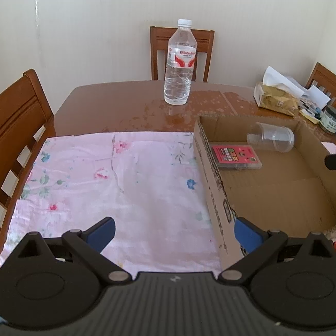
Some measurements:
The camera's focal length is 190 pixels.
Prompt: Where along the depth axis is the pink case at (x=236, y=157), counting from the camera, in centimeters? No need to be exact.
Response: 31 cm.

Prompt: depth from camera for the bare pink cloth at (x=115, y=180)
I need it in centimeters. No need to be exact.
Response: 29 cm.

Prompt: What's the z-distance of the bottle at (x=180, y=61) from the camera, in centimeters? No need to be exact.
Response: 39 cm.

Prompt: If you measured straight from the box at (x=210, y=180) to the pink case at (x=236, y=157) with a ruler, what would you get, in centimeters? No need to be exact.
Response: 10 cm.

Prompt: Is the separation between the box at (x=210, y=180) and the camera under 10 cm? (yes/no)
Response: No.

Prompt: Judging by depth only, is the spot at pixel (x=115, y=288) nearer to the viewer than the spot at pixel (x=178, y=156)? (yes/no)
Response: Yes.

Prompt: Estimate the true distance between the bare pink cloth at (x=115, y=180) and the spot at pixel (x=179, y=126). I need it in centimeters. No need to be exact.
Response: 19 cm.

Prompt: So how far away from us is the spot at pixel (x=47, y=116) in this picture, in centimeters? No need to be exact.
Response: 44 cm.

